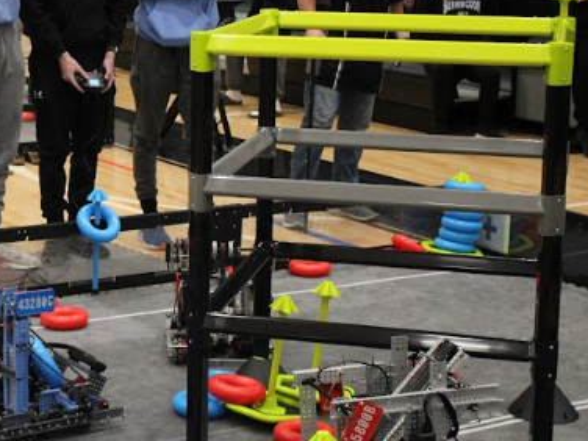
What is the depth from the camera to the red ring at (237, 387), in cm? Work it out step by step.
Edges: (208, 384), (265, 393)
True size across the view ≈ 15.8 cm
Size in the image = √((265 - 208)² + (393 - 384)²) = 58 px
Focal length ≈ 1350 px
Depth = focal length × true size / size in the image = 1350 × 15.8 / 58 = 367.8 cm
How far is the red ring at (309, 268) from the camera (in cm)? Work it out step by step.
Edges: (287, 267), (330, 271)
True size across the view ≈ 16.3 cm
Size in the image = √((330 - 287)² + (271 - 267)²) = 43 px
Depth = focal length × true size / size in the image = 1350 × 16.3 / 43 = 511.7 cm
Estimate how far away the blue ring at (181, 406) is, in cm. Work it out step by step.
Edges: (172, 402), (226, 407)
True size across the view ≈ 14.9 cm
Size in the image = √((226 - 172)² + (407 - 402)²) = 54 px
Depth = focal length × true size / size in the image = 1350 × 14.9 / 54 = 372.5 cm
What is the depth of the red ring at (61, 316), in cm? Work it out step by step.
Edges: (39, 318), (89, 318)
True size across the view ≈ 16.2 cm
Size in the image = 89 - 39 = 50 px
Depth = focal length × true size / size in the image = 1350 × 16.2 / 50 = 437.4 cm
